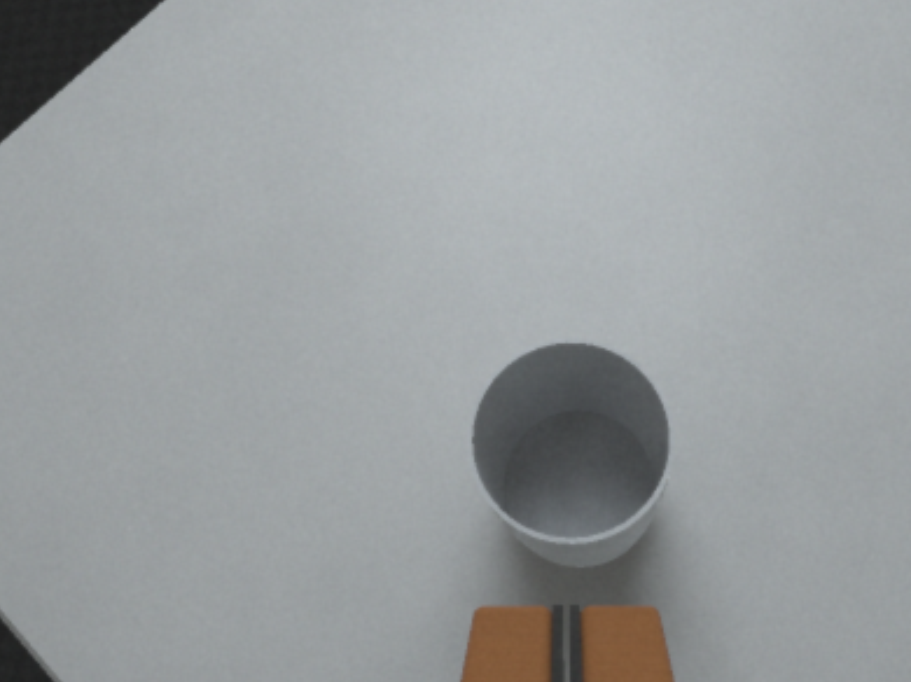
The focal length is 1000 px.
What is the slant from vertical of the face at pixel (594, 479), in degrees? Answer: 90
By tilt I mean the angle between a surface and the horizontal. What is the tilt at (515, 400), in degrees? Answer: 89
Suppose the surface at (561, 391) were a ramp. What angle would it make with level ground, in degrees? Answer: 88
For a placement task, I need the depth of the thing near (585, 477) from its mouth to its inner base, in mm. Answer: 52
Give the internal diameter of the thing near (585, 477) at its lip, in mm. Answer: 39
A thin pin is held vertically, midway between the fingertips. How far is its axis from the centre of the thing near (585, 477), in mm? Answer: 42
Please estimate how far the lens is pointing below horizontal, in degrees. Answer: 70
